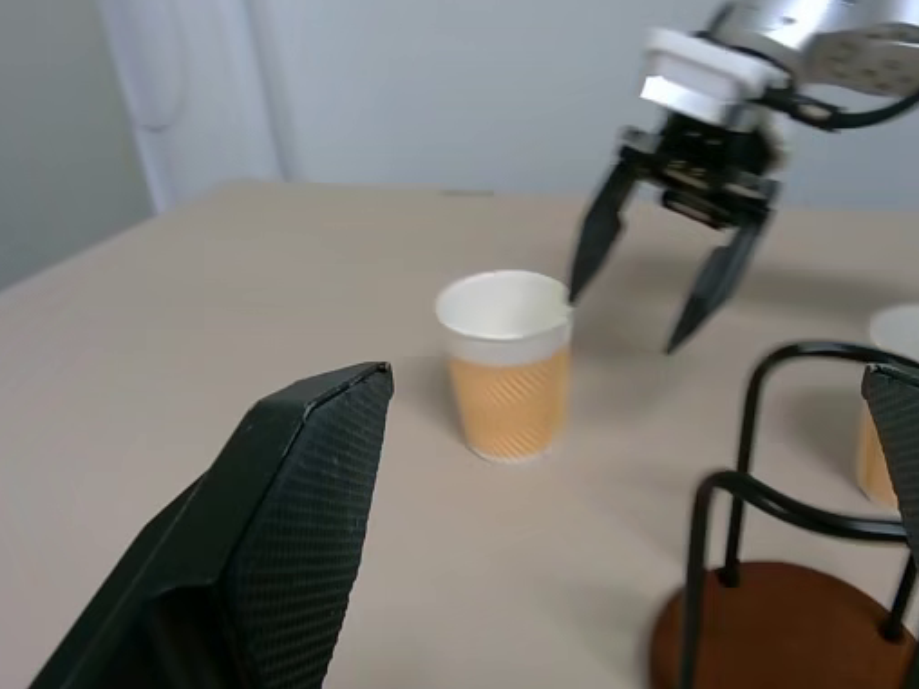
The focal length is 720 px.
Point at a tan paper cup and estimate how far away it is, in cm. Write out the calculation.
Location: (505, 319)
Opposite edges: (495, 272), (535, 456)
Span in pixels = √((535 - 495)² + (456 - 272)²) = 188 px
True span ≈ 10.3 cm
Depth = focal length × true span / span in pixels = 720 × 10.3 / 188 = 39.4 cm
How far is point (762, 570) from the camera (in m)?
0.304
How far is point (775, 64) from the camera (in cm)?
33.5
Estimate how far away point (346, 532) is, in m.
0.083
